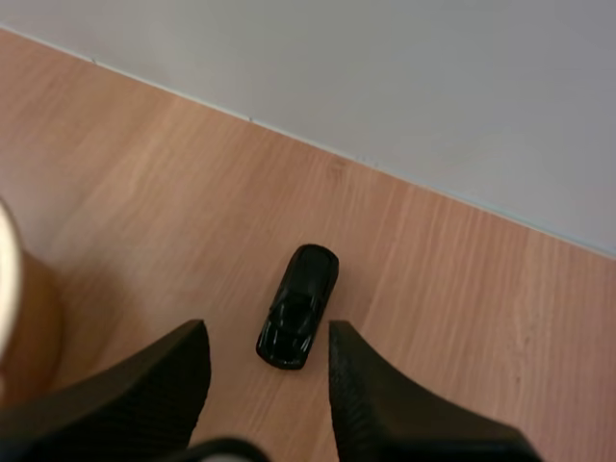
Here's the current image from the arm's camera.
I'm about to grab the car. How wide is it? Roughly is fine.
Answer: 3 cm
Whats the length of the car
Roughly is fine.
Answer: 7 cm
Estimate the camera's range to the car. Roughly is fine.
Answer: 19 cm
